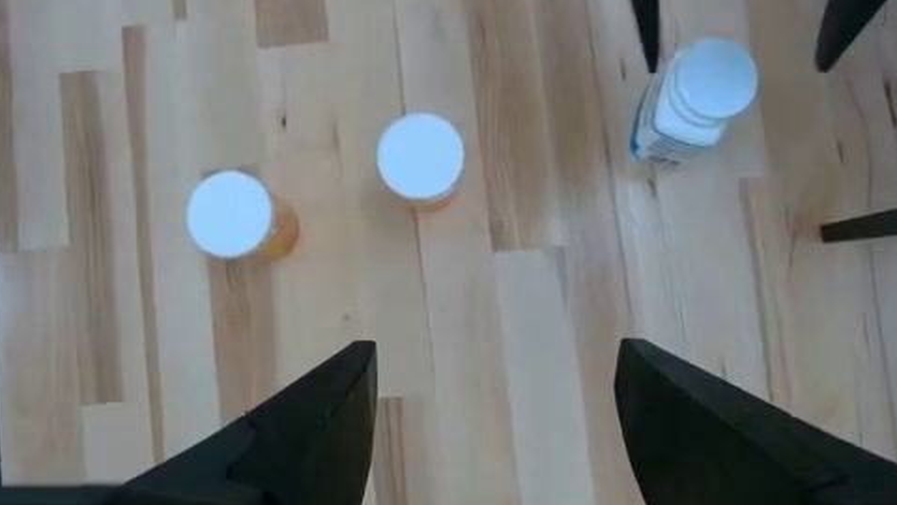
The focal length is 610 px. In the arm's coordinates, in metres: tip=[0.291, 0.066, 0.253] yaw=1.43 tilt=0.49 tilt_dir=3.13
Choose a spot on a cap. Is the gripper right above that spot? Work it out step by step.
Cap: pixel (230, 210)
Going straight down, the gripper lands at: (489, 351)
Gap right in the image: about -0.133 m
Gap up in the image: about 0.072 m
Image right, in the arm's axes = (cos(yaw), sin(yaw)) = (cos(1.43), sin(1.43)) = (0.140, 0.990)
Image up, in the arm's axes = (-sin(yaw), cos(yaw)) = (-0.990, 0.140)
Move = gap right * image right + gap up * image up = -0.133 * (0.140, 0.990) + 0.072 * (-0.990, 0.140) = (-0.090, -0.122) m
Goal = tip + move = (0.291, 0.066) + (-0.090, -0.122) = (0.201, -0.056) m
Length of the move = sqrt((-0.090)^2 + (-0.122)^2) = 0.152 m
Lined up (within 0.02 m)? 0.152 >= 0.02, so no
